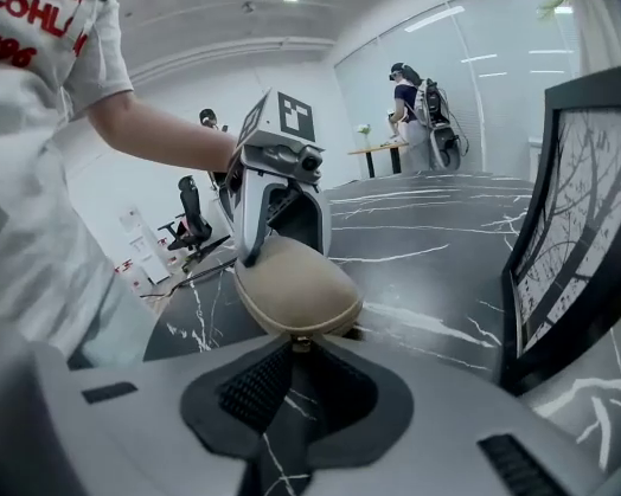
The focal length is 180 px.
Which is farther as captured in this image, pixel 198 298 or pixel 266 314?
pixel 198 298

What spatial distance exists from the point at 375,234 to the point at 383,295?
12.2 centimetres

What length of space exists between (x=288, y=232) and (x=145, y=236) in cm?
282.7

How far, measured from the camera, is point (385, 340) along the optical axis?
117mm

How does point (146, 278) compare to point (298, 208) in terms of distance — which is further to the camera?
point (146, 278)

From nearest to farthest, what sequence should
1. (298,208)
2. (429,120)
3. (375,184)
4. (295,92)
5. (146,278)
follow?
(298,208) → (375,184) → (429,120) → (146,278) → (295,92)

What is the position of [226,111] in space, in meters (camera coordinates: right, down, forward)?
(-1.342, -2.231, 2.322)

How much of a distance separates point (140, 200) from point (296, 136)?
126.94 inches

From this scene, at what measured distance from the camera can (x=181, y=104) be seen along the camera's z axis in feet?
6.508

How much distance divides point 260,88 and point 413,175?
3.323 m

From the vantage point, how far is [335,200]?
483 mm

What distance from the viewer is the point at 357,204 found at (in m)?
0.403

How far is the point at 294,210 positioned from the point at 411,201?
24.6cm

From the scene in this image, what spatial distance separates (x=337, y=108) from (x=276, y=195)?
12.559ft

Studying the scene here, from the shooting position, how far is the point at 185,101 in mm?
1986

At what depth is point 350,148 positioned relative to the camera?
3.325m

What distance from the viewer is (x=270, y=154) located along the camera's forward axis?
17.0cm

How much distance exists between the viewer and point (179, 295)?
0.872ft

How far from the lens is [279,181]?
7.15 inches

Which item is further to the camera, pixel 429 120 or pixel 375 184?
pixel 429 120

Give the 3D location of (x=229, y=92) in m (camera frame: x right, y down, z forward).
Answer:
(-1.309, -2.560, 2.216)

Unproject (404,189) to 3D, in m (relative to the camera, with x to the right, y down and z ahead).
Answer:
(0.231, -0.142, 0.399)

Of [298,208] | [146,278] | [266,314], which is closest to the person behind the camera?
[266,314]
